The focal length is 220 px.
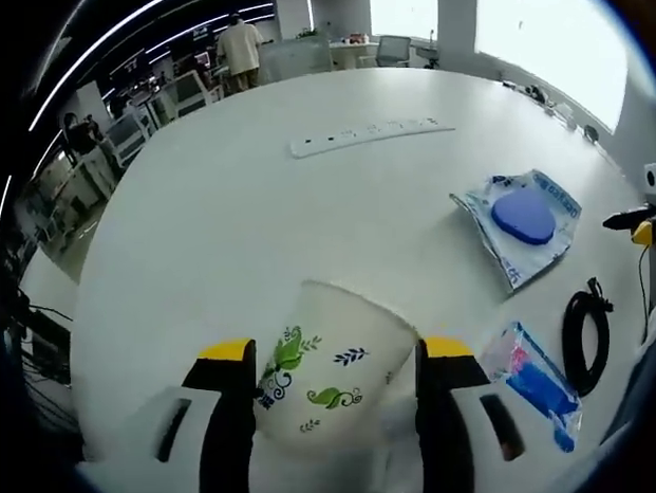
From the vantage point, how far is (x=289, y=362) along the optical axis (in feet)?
0.30

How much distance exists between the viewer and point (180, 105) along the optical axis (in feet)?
5.49

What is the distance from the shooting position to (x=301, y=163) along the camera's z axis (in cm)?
27.1

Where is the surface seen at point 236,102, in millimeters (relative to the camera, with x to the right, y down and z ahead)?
(-287, -439, 539)

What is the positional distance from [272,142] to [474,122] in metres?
0.40

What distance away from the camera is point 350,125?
326 mm

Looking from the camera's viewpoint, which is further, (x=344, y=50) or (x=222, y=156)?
(x=344, y=50)

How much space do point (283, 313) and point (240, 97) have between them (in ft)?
2.35

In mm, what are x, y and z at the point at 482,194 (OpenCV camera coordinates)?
(166, -56, 195)

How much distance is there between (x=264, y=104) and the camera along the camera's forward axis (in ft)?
1.52

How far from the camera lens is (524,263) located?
14.3 centimetres

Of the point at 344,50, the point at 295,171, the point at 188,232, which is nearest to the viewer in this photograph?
the point at 188,232

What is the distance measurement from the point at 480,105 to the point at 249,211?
2.077 ft

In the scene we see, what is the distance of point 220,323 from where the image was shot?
0.16m

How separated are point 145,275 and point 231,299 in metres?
0.14

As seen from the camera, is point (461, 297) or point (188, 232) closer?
point (461, 297)

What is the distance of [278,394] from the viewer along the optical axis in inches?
3.30

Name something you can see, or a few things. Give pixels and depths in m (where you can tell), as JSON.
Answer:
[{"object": "coiled black cable", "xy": [587, 329]}, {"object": "small blue packet", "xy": [535, 382]}, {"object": "paper cup", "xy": [329, 366], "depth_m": 0.085}, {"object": "pouch", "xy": [508, 258], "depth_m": 0.150}, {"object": "white table", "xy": [202, 223], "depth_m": 0.228}, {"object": "white power strip", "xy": [366, 135], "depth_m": 0.301}]
